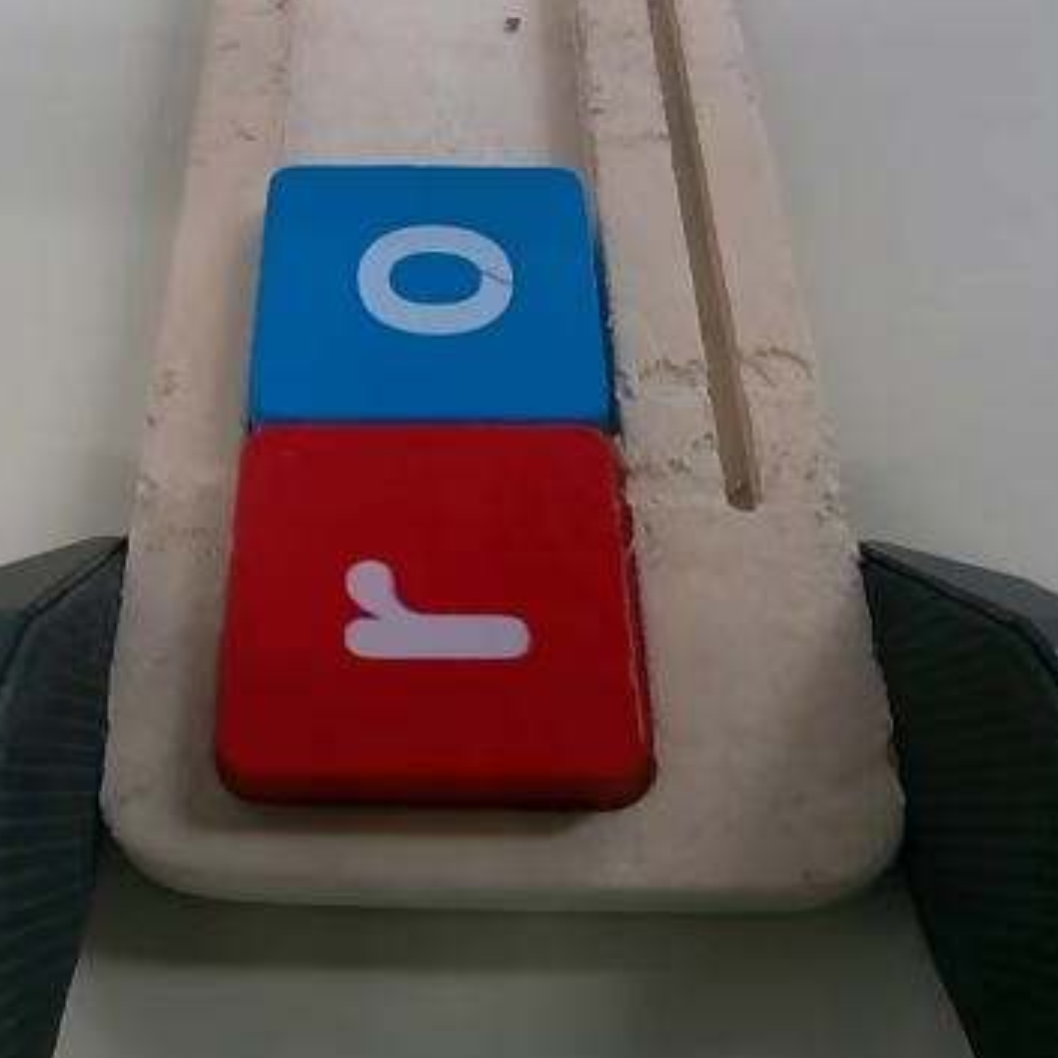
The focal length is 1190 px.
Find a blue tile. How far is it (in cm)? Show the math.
Location: (430, 292)
Edge pixels: (259, 294), (601, 297)
Size in pixels = sqrt((601 - 259)^2 + (297 - 294)^2) = 342 px
Physical size: about 3.0 cm
Depth = focal length * physical size / size in pixels = 1190 * 3.0 / 342 = 10.4 cm
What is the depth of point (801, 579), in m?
0.096
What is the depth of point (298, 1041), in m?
0.088
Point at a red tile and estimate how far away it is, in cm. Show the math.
Location: (430, 636)
Edge pixels: (226, 617), (633, 617)
Size in pixels = 633 - 226 = 407 px
Physical size: about 3.0 cm
Depth = focal length * physical size / size in pixels = 1190 * 3.0 / 407 = 8.8 cm
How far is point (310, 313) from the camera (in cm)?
10.3
